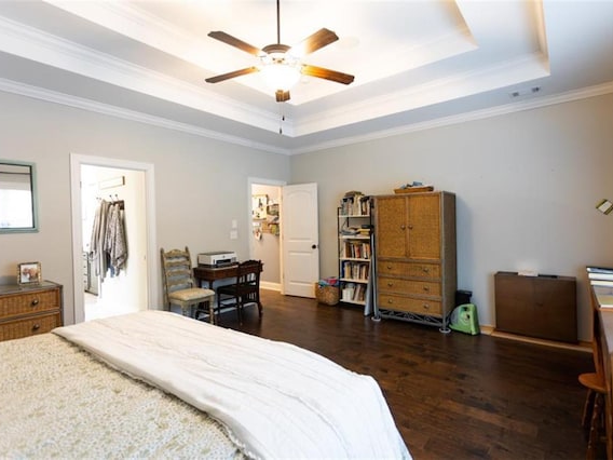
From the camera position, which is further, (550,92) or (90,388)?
(550,92)

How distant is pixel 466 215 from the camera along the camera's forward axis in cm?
432

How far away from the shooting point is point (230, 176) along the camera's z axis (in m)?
5.17

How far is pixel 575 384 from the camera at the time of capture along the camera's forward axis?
2.67 m

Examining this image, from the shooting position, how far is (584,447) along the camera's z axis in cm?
194

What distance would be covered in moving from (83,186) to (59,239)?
10.1 ft

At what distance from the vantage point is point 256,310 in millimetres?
5302

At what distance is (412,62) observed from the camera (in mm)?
3433

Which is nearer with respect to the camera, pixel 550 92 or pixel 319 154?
pixel 550 92

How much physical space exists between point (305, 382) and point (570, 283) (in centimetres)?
350

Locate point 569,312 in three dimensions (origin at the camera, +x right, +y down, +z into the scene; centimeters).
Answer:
(278, 87, 345)

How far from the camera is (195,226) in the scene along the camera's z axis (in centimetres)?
472

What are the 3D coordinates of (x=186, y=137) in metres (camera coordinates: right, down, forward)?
(-1.63, -1.25, 4.62)

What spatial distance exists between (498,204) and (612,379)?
10.3 feet

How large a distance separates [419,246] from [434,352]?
4.22 feet

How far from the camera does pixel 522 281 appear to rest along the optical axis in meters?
3.66

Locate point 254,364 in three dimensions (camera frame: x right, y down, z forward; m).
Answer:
(-0.23, 0.59, 1.47)

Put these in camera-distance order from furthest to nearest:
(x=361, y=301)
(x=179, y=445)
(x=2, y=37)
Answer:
1. (x=361, y=301)
2. (x=2, y=37)
3. (x=179, y=445)

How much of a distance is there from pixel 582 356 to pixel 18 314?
5.14 meters

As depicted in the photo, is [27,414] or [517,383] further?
[517,383]

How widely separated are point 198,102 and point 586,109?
4301 millimetres

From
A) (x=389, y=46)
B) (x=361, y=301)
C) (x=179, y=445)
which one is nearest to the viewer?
(x=179, y=445)

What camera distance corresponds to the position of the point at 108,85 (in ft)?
10.8
